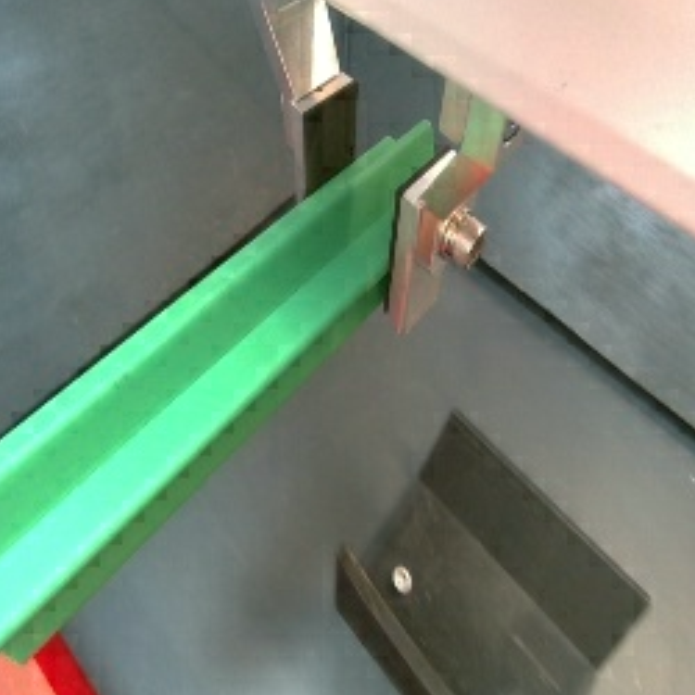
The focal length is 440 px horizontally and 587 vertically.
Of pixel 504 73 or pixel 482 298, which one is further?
pixel 482 298

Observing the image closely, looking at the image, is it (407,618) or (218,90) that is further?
(218,90)

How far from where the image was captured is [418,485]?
10.72 inches

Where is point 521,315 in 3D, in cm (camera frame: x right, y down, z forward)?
(13.7, -1.9, 34.5)

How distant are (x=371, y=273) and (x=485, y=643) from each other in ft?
0.608

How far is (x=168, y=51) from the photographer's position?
320mm

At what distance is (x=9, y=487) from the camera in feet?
0.279

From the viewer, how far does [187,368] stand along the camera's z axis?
0.342 ft

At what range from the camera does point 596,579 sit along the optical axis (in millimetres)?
227

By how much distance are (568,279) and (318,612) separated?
25.1 centimetres

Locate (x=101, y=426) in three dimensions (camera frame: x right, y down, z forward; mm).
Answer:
(-54, 13, 94)

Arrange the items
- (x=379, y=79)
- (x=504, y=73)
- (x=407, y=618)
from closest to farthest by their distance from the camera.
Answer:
(x=504, y=73)
(x=407, y=618)
(x=379, y=79)

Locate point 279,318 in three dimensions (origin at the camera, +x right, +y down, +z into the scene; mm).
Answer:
(-18, -6, 116)

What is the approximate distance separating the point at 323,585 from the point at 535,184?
269 millimetres

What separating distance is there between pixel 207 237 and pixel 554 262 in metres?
0.271

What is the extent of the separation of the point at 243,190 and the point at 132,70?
10.1 centimetres

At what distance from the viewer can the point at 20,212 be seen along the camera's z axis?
10.84 inches

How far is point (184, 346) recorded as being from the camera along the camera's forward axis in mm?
102

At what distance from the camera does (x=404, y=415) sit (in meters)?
0.302

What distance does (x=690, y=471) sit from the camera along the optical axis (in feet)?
0.954

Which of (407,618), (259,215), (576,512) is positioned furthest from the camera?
(259,215)

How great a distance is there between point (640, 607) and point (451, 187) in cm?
20.6

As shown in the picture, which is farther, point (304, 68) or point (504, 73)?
point (304, 68)
